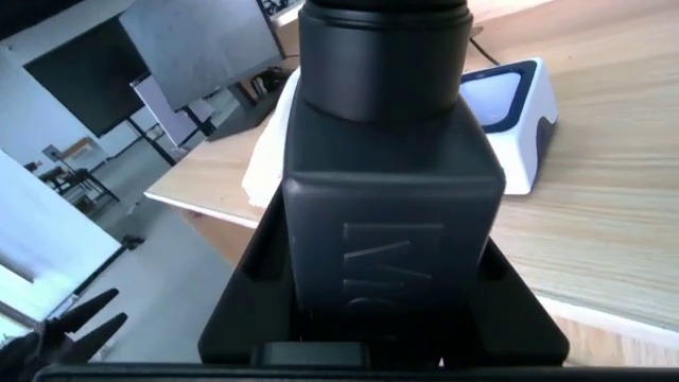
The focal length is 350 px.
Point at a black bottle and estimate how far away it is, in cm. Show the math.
Location: (395, 175)
Opposite edges: (284, 161), (497, 161)
Size in pixels = 497 - 284 = 213 px
Real size ≈ 3.6 cm
Distance from the camera = focal length · real size / size in pixels = 350 · 3.6 / 213 = 5.9 cm
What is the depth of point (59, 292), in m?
2.721
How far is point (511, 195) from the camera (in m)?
0.304
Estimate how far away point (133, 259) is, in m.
2.851
